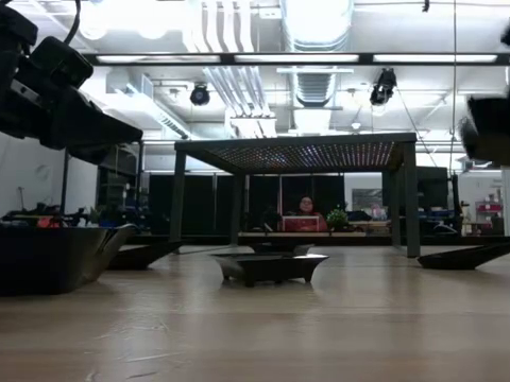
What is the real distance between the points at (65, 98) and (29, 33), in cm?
12.4
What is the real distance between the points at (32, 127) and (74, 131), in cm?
4.2
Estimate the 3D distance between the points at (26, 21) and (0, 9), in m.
0.023
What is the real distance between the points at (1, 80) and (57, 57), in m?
0.094
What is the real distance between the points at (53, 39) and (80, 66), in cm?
3.4
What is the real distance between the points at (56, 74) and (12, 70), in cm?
8.6
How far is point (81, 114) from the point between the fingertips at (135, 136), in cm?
5.7
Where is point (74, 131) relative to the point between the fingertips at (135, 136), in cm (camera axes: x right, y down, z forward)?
-5.3, -0.2, -2.1
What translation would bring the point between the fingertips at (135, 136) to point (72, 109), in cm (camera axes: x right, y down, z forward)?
-5.7, -2.5, -1.9
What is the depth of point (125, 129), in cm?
38.0
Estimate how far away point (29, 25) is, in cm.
39.9
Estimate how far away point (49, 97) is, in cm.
35.3
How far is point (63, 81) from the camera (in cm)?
39.1
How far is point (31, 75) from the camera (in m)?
0.363
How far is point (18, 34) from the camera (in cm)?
38.9
